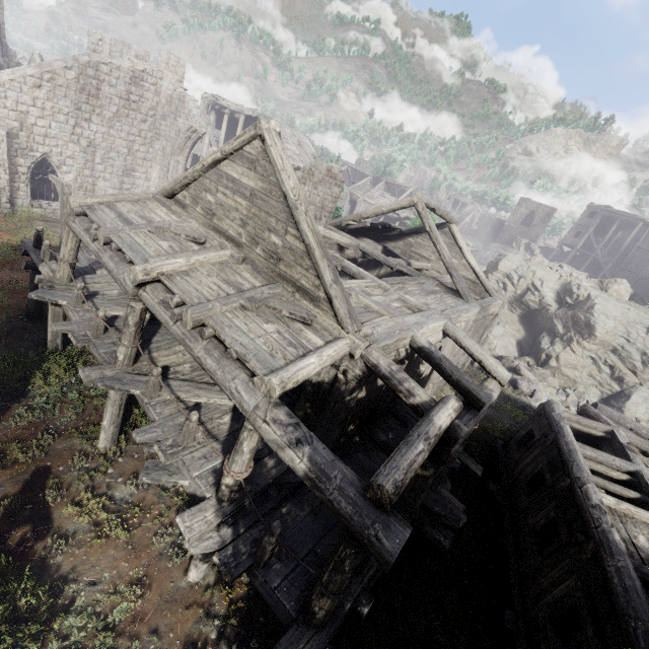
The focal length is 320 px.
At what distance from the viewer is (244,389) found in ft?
18.3

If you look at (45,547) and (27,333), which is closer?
(45,547)

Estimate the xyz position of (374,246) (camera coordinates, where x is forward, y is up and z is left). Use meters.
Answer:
(17.66, 4.22, -2.73)

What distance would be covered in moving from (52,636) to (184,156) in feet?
83.6

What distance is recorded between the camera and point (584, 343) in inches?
804

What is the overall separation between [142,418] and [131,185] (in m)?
21.5

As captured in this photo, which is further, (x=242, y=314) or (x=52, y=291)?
(x=52, y=291)

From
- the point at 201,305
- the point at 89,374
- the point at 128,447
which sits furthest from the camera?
the point at 128,447

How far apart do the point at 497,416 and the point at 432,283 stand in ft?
27.1

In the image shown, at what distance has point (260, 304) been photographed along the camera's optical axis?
277 inches

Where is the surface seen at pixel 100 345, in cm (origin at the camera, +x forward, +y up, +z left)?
(838, -54, 578)

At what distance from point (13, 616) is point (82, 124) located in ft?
80.8

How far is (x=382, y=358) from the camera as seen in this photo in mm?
6617

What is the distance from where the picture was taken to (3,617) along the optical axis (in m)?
5.50

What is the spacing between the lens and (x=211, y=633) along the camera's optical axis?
639 centimetres

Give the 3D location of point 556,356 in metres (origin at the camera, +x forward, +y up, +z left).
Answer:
(20.83, -2.05, -14.87)

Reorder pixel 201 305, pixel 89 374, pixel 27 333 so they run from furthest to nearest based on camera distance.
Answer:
pixel 27 333, pixel 89 374, pixel 201 305

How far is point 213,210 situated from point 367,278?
17.9ft

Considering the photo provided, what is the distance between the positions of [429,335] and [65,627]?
10.0 m

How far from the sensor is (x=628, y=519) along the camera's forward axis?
8.10m

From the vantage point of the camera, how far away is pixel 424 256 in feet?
64.5

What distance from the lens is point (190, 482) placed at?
6.41 metres

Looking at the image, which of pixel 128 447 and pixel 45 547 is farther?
pixel 128 447
